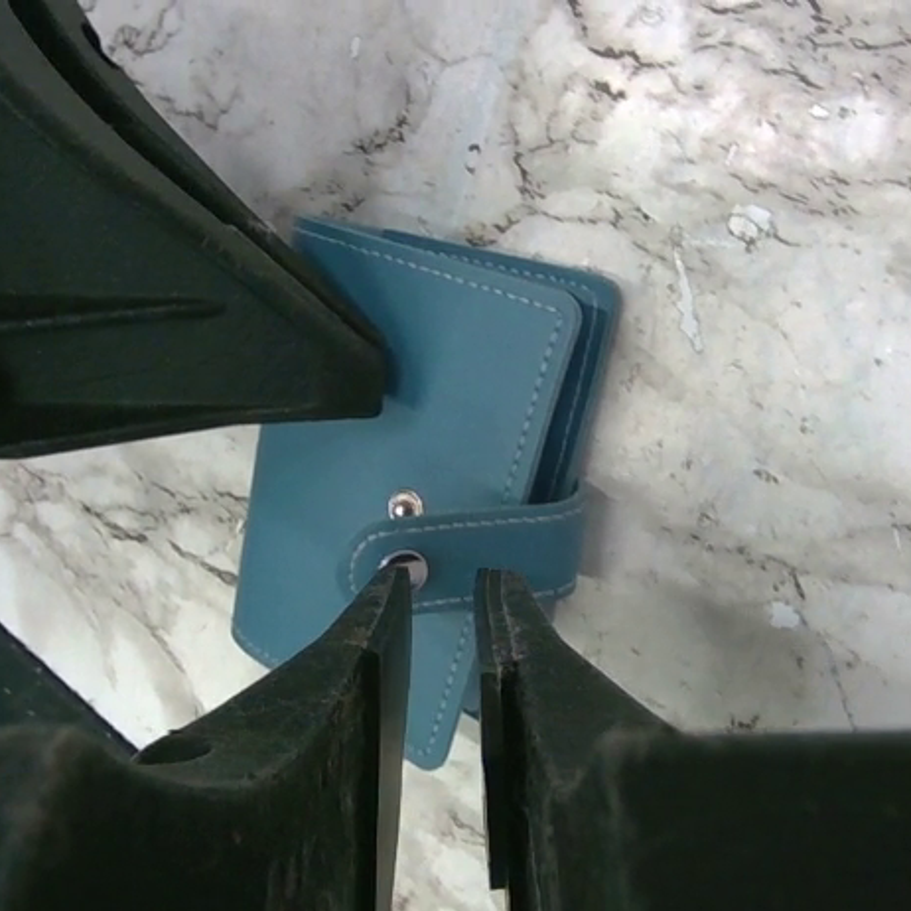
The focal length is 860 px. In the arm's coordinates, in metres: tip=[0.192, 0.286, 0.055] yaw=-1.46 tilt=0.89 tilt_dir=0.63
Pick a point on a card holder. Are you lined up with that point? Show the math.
Card holder: at (428, 488)
Spot straight below the gripper: (556, 539)
Error right in the image ~ -0.020 m
Error up in the image ~ 0.012 m
Image right, in the arm's axes = (cos(yaw), sin(yaw)) = (cos(-1.46), sin(-1.46)) = (0.111, -0.994)
Image up, in the arm's axes = (-sin(yaw), cos(yaw)) = (0.994, 0.111)
Move = error right * image right + error up * image up = -0.020 * (0.111, -0.994) + 0.012 * (0.994, 0.111) = (0.010, 0.021) m
New position = tip + move = (0.192, 0.286) + (0.010, 0.021) = (0.202, 0.307) m
Length of the move = sqrt(0.010**2 + 0.021**2) = 0.023 m
Lined up (within 0.02 m)? 0.023 >= 0.02, so no
